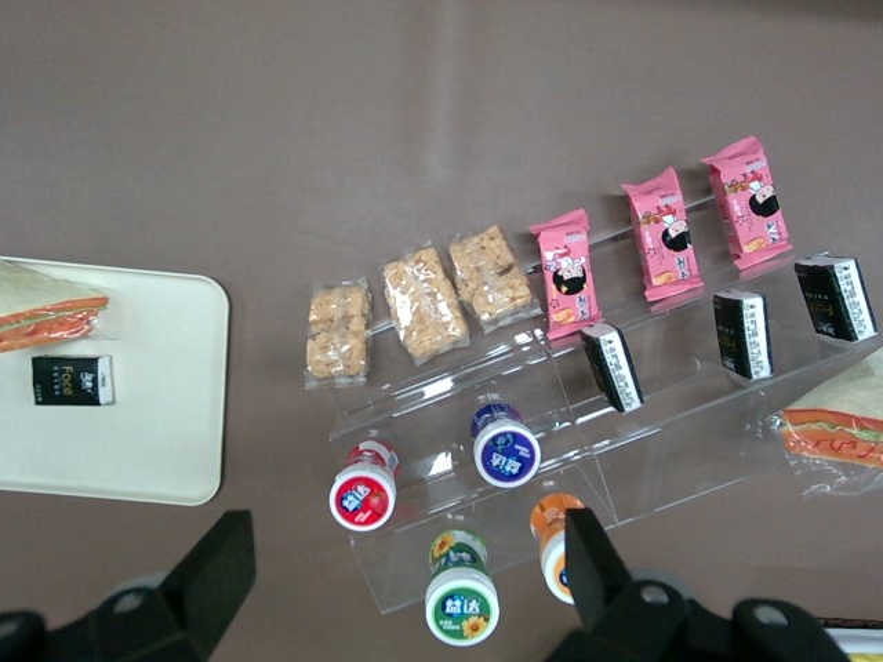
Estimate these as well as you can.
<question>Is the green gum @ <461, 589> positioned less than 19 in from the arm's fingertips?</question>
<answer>Yes.</answer>
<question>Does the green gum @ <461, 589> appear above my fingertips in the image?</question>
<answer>No.</answer>
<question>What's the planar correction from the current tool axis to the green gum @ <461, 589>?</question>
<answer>Right: 0.7 in, down: 6.5 in.</answer>
